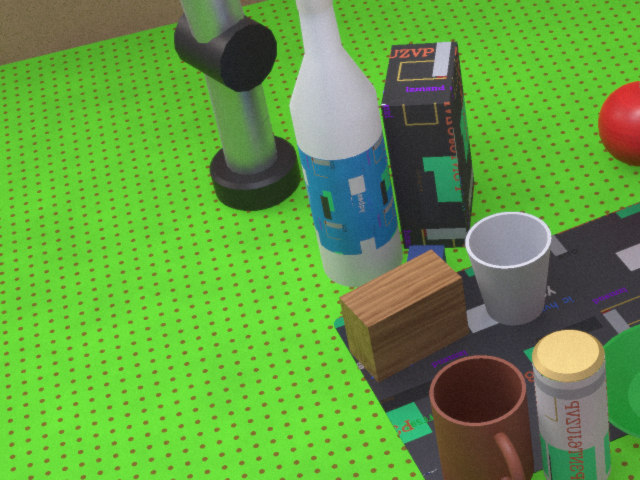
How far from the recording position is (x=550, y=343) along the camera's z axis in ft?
3.775

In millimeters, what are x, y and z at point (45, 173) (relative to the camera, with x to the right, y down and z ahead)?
(-291, -71, 1646)

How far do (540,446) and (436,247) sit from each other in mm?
240

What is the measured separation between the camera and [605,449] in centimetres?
118.9

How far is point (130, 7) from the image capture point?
1.809m

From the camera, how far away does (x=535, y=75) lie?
1.640m

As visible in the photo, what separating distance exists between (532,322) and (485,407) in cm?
14.0

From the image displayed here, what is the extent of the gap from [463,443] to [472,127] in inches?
19.50

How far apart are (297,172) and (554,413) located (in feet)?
1.588

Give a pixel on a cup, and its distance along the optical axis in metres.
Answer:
(509, 247), 1.374 metres

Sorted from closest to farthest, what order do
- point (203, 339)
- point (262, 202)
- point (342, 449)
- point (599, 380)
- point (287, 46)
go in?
point (599, 380) → point (342, 449) → point (203, 339) → point (262, 202) → point (287, 46)

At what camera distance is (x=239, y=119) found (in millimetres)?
1487

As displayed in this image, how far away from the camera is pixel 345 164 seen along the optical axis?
134.0 centimetres

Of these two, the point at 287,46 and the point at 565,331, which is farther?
the point at 287,46

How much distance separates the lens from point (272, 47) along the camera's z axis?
1.452m

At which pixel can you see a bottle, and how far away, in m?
[343, 155], 1.333 m

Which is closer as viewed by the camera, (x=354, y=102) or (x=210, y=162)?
(x=354, y=102)

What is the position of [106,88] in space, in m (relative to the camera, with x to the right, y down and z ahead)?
(-0.241, -0.171, 1.751)

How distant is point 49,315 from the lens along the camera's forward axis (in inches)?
57.95
